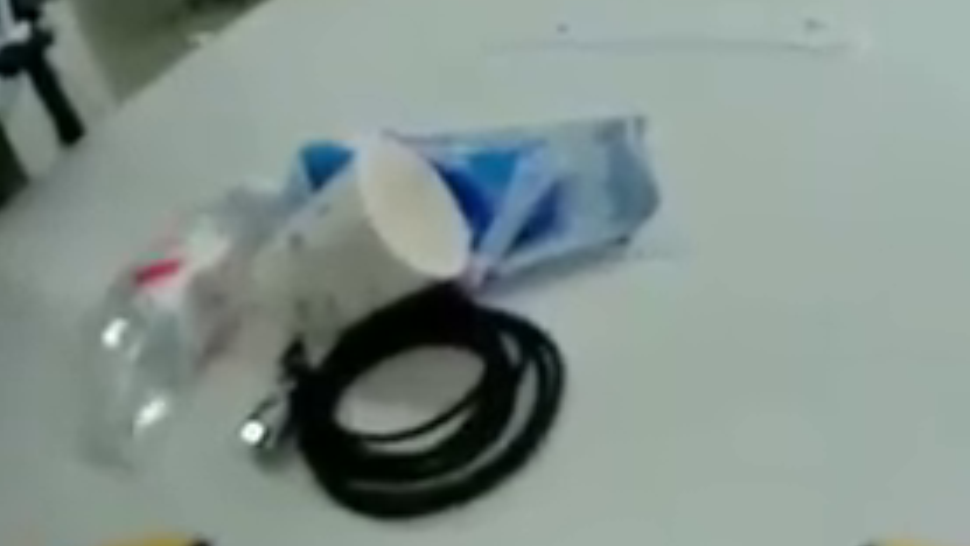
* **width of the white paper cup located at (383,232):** 2.1 inches
